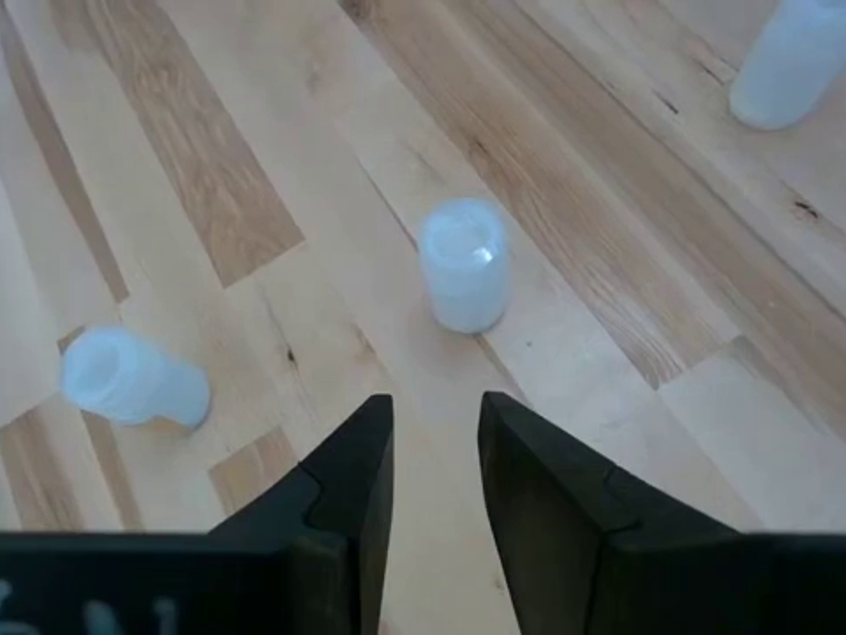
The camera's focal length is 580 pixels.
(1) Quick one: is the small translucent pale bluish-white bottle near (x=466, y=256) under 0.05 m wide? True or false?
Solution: True
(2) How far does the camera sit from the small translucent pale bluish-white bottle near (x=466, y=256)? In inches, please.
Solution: 8 in
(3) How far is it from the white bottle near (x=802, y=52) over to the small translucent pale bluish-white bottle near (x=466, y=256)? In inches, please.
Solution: 6 in
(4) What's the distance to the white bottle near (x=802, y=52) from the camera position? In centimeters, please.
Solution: 22 cm
